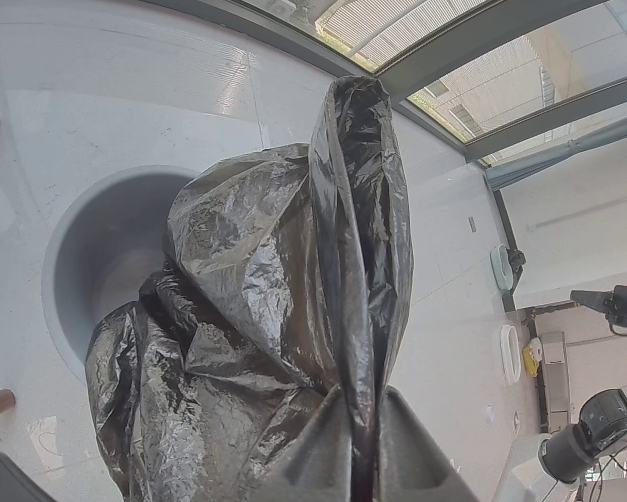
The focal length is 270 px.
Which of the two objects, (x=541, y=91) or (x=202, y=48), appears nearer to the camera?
(x=202, y=48)

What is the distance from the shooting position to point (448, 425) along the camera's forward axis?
89.4cm

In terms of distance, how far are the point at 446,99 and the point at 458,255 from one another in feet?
3.074

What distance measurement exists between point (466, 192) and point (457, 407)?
1518 mm

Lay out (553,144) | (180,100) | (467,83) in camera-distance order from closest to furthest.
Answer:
(180,100)
(467,83)
(553,144)

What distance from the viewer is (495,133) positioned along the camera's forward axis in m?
1.788

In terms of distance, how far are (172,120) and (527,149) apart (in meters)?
3.015

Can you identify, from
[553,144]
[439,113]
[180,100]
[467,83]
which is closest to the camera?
[180,100]

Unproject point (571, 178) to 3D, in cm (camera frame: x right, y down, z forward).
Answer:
(263.8, -76.5, 193.7)

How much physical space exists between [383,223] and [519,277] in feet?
9.268

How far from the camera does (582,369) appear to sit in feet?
7.030

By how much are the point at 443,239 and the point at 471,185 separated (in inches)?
42.54

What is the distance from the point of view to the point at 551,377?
2.372 m

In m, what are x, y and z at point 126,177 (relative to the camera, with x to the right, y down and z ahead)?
(-0.172, -0.065, 0.218)

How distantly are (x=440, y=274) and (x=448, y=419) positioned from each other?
63.4 centimetres

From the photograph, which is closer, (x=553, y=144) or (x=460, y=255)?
(x=460, y=255)

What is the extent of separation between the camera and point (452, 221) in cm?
140.3

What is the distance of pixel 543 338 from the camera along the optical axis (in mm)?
2494

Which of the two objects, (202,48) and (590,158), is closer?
(202,48)

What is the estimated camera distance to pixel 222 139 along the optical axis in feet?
1.876

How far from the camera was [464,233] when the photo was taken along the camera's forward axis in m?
1.495

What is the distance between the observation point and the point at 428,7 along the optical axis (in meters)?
0.714

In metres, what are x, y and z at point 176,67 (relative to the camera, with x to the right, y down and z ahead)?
(-0.333, -0.419, 0.524)
